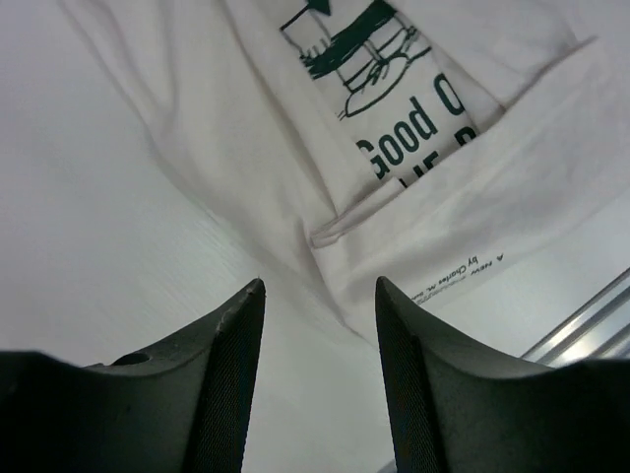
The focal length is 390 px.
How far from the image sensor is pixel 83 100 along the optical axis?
23.4 centimetres

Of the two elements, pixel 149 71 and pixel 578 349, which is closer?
pixel 149 71

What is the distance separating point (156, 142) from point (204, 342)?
196 mm

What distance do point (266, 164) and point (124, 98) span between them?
0.095 metres

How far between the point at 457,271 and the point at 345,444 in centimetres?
17.8

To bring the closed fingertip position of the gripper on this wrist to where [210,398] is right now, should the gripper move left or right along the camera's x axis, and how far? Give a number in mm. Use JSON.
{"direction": "left", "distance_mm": 21}

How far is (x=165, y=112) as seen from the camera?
0.241 m

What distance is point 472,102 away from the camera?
25.8 centimetres

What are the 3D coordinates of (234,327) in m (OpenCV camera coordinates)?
(-0.022, 0.023, 0.098)

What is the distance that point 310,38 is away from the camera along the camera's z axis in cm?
23.9

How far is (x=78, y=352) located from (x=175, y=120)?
0.177 m

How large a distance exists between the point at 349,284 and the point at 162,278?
5.08 inches

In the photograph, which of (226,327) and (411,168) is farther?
(411,168)

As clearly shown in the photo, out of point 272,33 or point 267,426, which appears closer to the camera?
point 272,33

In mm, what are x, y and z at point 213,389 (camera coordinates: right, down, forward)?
(-23, 32, 80)

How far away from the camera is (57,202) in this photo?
0.246 m

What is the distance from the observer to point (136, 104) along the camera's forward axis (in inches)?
9.38

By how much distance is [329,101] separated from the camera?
0.250 metres

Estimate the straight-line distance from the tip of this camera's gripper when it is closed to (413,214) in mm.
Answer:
122

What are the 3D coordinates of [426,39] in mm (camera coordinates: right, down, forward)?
(68, -128, 247)

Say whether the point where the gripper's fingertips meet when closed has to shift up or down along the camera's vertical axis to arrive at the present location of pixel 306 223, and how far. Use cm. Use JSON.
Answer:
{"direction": "up", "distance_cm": 2.9}

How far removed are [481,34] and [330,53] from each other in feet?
0.324

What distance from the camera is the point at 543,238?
0.825ft

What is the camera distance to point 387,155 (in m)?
0.262

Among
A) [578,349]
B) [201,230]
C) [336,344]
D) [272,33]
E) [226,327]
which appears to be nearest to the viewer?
[226,327]

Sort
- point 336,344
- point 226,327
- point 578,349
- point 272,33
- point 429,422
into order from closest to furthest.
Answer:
point 429,422
point 226,327
point 272,33
point 336,344
point 578,349

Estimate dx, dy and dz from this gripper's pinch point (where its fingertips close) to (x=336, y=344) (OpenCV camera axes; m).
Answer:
(0.014, 0.062, 0.144)
